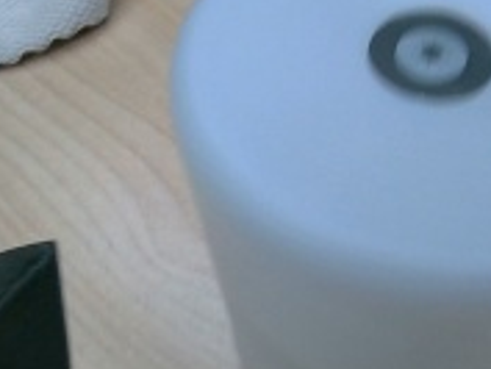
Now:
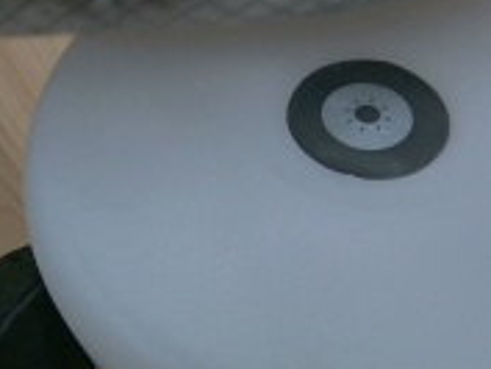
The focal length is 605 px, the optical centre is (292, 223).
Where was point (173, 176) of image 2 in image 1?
out of view
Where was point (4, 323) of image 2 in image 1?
on the gripper
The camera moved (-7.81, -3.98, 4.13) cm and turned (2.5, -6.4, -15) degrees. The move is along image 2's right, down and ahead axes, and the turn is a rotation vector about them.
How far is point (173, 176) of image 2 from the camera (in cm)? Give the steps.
Match in image 1: out of view, so can't triangulate
Estimated depth ≈ 5.8 cm
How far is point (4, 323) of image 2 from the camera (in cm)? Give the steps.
Match in image 1: it moves with the camera, so can't triangulate
Estimated depth ≈ 6.5 cm
